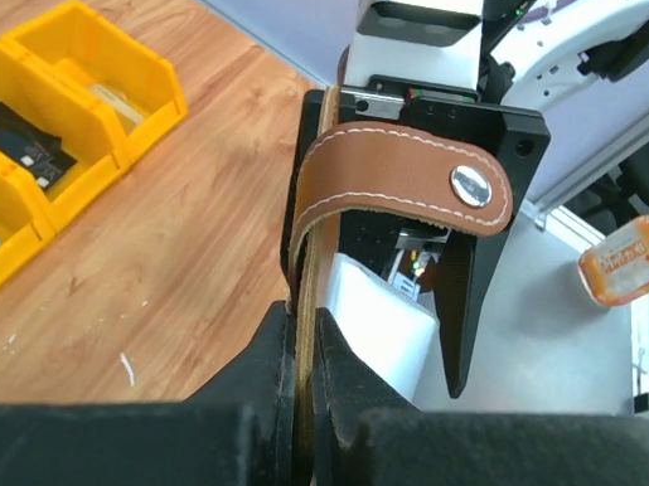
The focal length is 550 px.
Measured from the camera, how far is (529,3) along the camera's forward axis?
0.28m

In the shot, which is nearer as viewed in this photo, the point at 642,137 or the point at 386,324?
the point at 386,324

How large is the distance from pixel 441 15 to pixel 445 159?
105mm

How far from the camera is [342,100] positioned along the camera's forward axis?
216mm

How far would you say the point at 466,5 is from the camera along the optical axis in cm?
19.0

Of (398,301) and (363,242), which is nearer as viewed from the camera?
(398,301)

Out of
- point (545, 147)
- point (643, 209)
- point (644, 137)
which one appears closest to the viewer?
point (545, 147)

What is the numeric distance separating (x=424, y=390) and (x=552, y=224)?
0.46 m

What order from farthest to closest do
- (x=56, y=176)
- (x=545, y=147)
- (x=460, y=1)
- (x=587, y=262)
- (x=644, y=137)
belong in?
(x=587, y=262) → (x=644, y=137) → (x=56, y=176) → (x=545, y=147) → (x=460, y=1)

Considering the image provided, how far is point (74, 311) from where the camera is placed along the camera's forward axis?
0.52m

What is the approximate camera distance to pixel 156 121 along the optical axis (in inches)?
24.82

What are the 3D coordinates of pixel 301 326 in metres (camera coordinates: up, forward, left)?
(-0.018, 0.115, 0.005)

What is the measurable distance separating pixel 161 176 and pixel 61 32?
0.21 m

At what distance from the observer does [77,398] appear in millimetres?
481

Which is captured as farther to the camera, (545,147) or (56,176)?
(56,176)

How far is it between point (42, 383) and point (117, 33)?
1.321 feet

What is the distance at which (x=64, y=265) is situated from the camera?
537 millimetres

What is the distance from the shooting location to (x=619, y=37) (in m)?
0.45

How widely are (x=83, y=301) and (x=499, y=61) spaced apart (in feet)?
1.41

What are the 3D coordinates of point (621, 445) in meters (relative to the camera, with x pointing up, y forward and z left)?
(-0.012, 0.033, -0.018)

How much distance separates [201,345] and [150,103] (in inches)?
12.46

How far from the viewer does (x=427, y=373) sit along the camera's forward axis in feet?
2.21

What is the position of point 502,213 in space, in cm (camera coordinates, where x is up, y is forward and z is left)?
(0.6, 11.1, -3.6)
